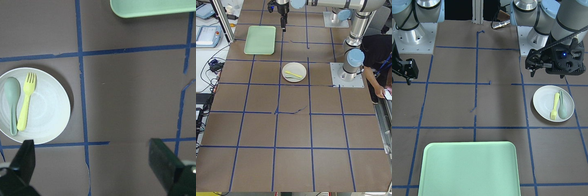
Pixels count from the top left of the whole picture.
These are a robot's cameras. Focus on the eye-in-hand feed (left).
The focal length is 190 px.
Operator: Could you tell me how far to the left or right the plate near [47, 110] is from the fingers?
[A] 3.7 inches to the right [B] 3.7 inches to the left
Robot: [B]
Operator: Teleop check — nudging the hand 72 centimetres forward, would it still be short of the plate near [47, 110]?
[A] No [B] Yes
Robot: [A]
